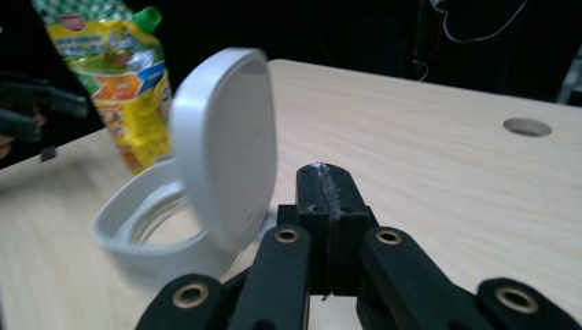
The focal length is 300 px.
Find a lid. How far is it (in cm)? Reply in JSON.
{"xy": [221, 114], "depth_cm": 10.9}
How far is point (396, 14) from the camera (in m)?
1.322
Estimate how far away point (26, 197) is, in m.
0.377
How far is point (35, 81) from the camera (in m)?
0.368
